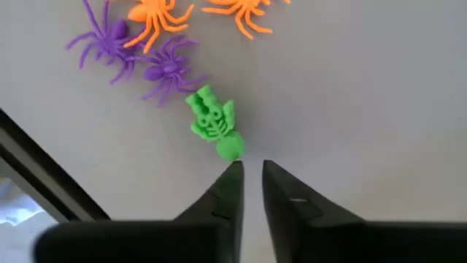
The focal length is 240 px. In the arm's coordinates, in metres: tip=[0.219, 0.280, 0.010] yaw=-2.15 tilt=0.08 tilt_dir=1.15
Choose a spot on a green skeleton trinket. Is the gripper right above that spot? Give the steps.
Green skeleton trinket: pixel (212, 123)
Where the gripper would land: (255, 154)
Error right in the picture ≈ -0.021 m
Error up in the picture ≈ 0.020 m
Picture right, in the arm's axes = (cos(yaw), sin(yaw)) = (cos(-2.15), sin(-2.15)) = (-0.547, -0.837)
Picture up, in the arm's axes = (-sin(yaw), cos(yaw)) = (0.837, -0.547)
Move = error right × picture right + error up × picture up = -0.021 × (-0.547, -0.837) + 0.020 × (0.837, -0.547) = (0.028, 0.007) m
New position = tip + move = (0.219, 0.280) + (0.028, 0.007) = (0.247, 0.287) m
Length of the move = √(0.028² + 0.007²) = 0.029 m
Lined up (within 0.02 m)? 0.029 ≥ 0.02, so no
